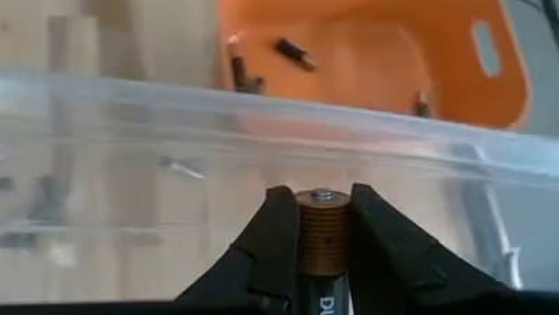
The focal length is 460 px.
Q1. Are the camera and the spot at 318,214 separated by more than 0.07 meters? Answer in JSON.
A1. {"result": true}

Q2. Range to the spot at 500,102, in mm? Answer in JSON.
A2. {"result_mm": 426}

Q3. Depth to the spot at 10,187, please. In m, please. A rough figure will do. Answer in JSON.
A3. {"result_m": 0.39}

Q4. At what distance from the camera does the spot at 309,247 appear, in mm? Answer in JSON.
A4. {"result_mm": 95}

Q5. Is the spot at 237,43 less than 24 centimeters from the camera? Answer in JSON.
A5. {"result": false}

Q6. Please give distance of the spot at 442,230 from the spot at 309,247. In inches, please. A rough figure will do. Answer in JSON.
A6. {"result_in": 17}

